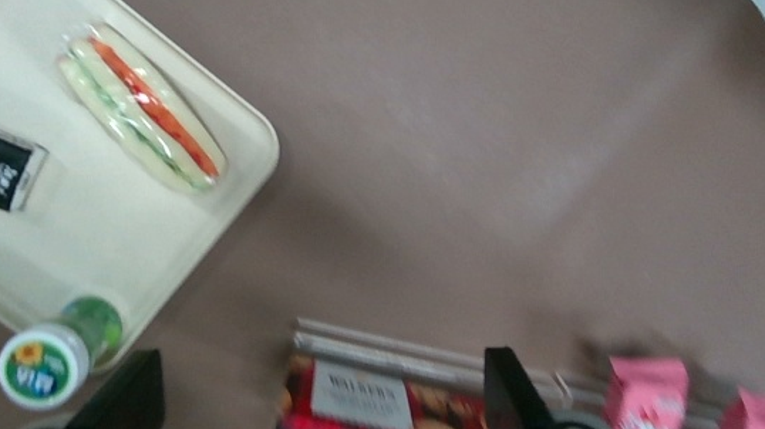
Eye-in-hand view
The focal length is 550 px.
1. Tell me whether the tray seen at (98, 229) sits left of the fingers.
Yes.
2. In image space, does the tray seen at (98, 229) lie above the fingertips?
Yes.
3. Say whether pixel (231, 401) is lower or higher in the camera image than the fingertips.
Lower.
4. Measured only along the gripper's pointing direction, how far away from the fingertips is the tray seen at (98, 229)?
289 mm.
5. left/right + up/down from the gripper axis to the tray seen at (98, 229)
209 mm left; 37 mm down.
